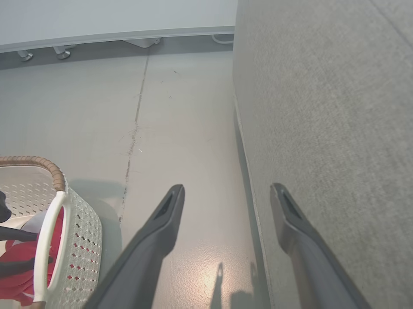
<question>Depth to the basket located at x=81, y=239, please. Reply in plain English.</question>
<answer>About 28.2 centimeters from the camera.</answer>
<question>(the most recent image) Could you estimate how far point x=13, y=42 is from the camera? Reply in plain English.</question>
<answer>Close to 54.3 centimeters.</answer>
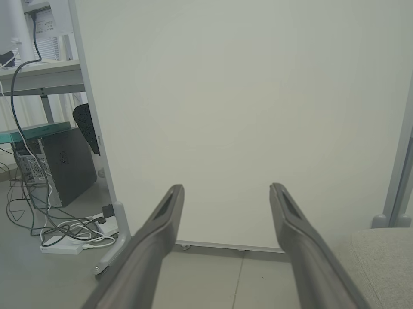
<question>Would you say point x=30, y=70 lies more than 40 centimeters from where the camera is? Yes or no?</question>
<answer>yes</answer>
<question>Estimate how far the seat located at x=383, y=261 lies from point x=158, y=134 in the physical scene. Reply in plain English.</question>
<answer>I get 64.5 centimeters.</answer>
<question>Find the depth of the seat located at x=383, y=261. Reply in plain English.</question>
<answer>Somewhere near 31.4 centimeters.</answer>
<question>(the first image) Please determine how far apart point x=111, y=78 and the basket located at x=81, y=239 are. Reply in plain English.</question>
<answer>Roughly 47.7 centimeters.</answer>
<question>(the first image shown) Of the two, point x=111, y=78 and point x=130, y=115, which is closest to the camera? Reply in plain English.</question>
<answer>Should be point x=130, y=115.</answer>
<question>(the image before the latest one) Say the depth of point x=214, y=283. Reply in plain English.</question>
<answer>Roughly 32.9 centimeters from the viewpoint.</answer>
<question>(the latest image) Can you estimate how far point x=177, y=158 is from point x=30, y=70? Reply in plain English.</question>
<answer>About 70.3 centimeters.</answer>
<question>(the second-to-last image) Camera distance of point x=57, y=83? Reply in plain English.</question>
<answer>That's 62.0 centimeters.</answer>
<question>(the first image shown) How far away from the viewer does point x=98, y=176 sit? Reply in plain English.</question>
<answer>Point x=98, y=176 sits about 45.2 centimeters away.</answer>
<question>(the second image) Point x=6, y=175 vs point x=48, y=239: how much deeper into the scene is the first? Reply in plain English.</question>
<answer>The gap is 84.8 centimeters.</answer>
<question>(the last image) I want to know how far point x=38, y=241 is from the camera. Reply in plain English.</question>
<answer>Roughly 103.9 centimeters from the viewpoint.</answer>
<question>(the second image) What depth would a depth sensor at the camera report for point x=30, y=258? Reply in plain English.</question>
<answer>Close to 91.6 centimeters.</answer>
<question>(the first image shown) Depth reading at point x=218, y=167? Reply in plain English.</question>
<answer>Looks like 43.1 centimeters.</answer>
